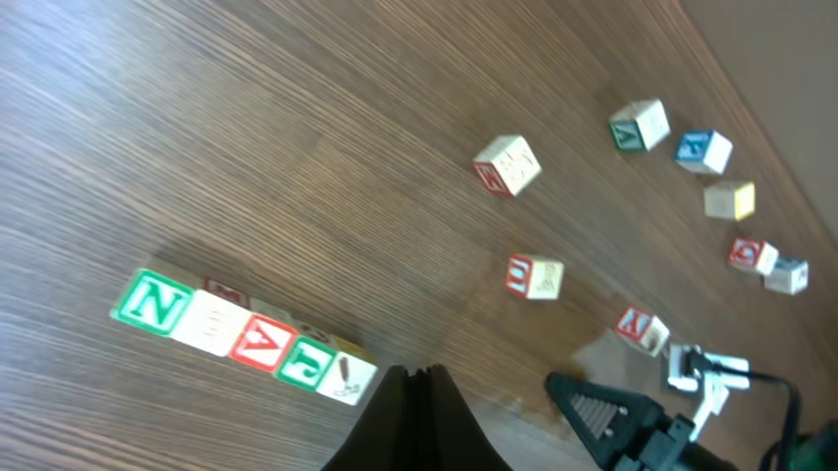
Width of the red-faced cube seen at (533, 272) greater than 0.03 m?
Yes.
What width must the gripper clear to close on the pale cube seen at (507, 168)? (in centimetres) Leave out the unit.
4.2
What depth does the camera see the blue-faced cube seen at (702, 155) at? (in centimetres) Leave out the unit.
37.8
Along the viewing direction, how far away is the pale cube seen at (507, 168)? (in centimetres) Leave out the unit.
29.2
